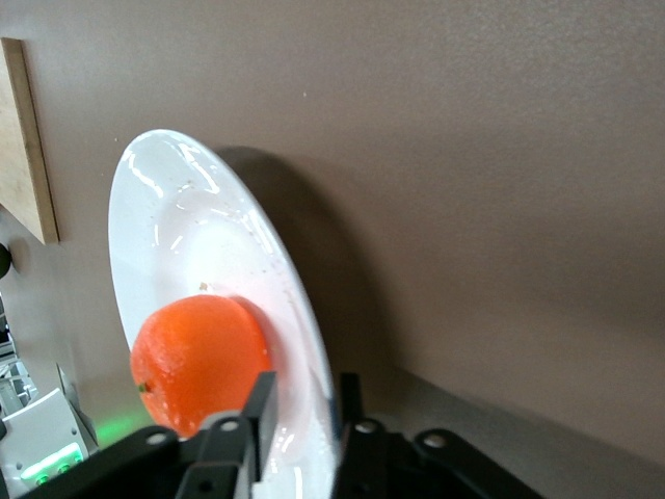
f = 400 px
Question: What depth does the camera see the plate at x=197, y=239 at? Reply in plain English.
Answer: The plate at x=197, y=239 appears at a camera distance of 218 millimetres.

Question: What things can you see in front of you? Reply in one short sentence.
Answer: I can see an orange fruit, a white plate, part of a wooden board, black gripper fingers and a pale device with green lights.

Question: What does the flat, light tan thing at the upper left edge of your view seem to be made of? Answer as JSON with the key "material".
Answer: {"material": "wood"}

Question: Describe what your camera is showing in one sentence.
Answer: My black gripper is at the edge of a glossy white plate with an orange fruit on it, on a brownish surface with a piece of wood and a device with green lights off to the left.

